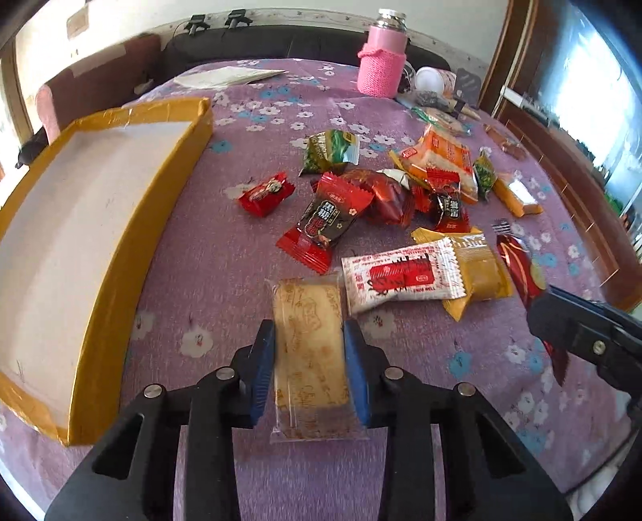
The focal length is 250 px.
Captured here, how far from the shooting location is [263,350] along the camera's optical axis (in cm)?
8.9

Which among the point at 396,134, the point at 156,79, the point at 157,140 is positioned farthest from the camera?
the point at 156,79

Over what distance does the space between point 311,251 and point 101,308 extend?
0.120m

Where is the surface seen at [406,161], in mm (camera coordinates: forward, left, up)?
(205, -91, 95)

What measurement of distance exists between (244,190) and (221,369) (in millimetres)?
144

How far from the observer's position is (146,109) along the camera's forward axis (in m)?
0.202

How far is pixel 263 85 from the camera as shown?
283mm

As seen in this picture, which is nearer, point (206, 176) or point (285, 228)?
point (285, 228)

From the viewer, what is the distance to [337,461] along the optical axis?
3.49 inches

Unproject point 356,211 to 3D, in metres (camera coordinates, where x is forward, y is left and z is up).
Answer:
(0.146, -0.029, 0.031)

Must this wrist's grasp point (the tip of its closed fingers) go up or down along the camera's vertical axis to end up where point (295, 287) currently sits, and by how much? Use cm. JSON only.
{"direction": "up", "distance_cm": 2.3}

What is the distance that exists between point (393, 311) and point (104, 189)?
0.859 feet

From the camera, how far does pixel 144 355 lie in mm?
106

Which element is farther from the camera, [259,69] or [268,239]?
[259,69]

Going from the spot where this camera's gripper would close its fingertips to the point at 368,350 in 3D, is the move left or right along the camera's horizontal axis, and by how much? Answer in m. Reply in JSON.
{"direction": "right", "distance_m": 0.023}

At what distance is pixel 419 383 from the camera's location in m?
0.069

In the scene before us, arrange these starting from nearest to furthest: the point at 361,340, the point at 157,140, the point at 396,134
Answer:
the point at 361,340 → the point at 157,140 → the point at 396,134

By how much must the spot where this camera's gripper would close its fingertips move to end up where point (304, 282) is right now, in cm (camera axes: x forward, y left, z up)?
(-0.4, 0.2, 2.5)

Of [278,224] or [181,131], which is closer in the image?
[278,224]

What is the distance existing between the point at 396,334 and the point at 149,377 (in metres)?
0.139

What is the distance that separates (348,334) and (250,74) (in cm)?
51.9

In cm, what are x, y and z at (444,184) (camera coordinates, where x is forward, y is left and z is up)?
(16.9, -10.8, 6.3)

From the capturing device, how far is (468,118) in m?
0.397

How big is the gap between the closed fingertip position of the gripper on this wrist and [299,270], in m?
0.036

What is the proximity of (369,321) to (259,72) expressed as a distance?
0.519m

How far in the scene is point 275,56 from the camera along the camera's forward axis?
97.7 centimetres

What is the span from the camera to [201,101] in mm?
196
